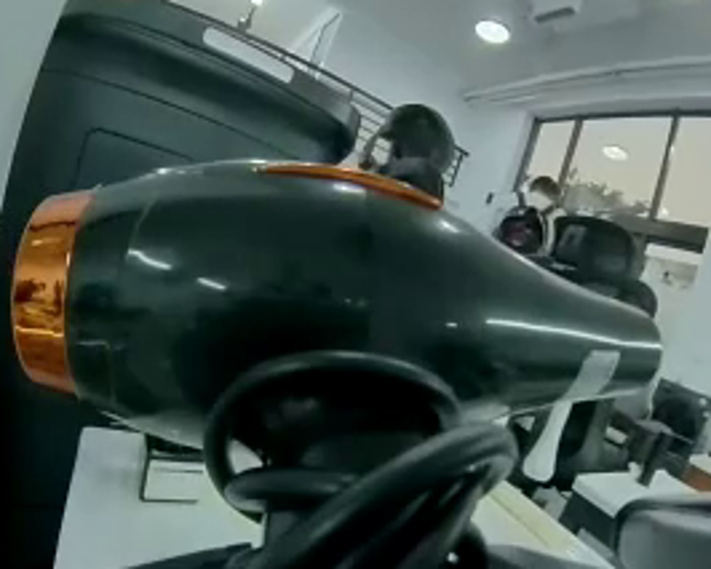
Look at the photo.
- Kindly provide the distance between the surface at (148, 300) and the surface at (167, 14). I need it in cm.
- 50.9 centimetres.
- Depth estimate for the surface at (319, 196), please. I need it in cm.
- 10.7 centimetres.
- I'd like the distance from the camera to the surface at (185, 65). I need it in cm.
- 50.3 centimetres.
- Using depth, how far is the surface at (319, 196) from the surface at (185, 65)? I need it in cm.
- 53.0 centimetres.
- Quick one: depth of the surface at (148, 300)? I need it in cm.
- 9.5 centimetres.
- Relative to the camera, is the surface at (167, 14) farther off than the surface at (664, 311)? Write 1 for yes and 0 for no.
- 0
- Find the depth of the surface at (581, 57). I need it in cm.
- 496.6 centimetres.
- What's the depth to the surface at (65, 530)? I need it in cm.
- 26.7 centimetres.
